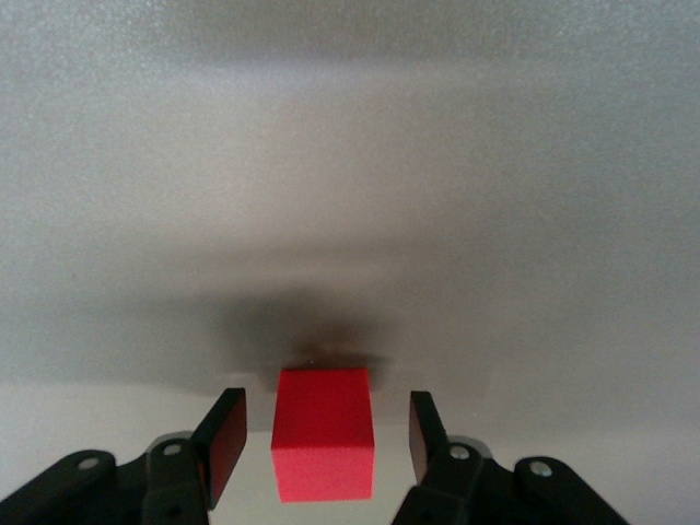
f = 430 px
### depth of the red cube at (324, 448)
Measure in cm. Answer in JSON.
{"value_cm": 14.2}

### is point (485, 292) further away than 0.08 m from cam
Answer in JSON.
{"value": true}

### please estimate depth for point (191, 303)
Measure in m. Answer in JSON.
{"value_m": 0.145}

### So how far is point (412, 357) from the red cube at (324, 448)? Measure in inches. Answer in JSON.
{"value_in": 1.9}

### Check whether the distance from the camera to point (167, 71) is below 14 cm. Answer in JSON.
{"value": true}

